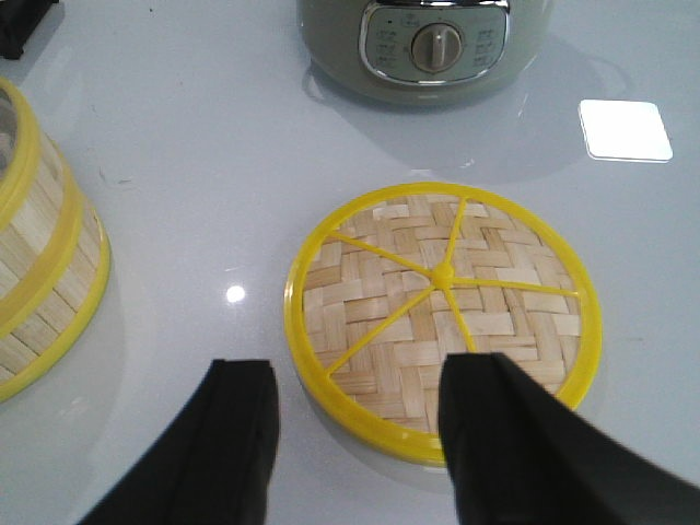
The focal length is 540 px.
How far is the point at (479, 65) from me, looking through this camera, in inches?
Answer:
18.3 inches
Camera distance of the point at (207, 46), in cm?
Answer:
60.0 centimetres
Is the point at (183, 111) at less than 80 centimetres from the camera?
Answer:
Yes
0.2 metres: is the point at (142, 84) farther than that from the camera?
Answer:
Yes
